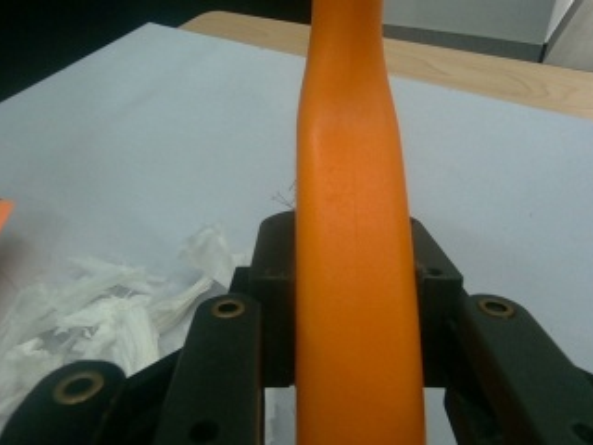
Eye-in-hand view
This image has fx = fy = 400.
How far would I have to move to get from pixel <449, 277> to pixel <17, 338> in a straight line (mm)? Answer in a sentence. Measured point to point, pixel <449, 277> and pixel <17, 338> are 193 millimetres apart.
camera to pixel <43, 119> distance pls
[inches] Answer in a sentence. From the viewpoint of this photo, pixel <43, 119> is 14.8 inches away.
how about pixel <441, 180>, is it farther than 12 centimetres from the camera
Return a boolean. True
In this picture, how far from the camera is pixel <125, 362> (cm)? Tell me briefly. In camera coordinates, pixel <125, 362> has a depth of 16.5 centimetres.
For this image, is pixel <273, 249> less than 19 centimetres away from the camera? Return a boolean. True
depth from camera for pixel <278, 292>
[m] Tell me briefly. The depth of pixel <278, 292> is 0.078 metres.
